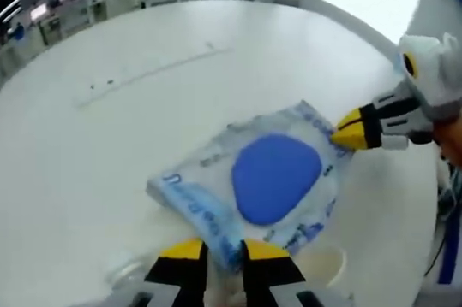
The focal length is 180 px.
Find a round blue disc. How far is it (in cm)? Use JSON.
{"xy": [277, 169], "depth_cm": 16.5}
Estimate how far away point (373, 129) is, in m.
0.143
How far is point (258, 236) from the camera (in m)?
0.135
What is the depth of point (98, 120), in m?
0.190
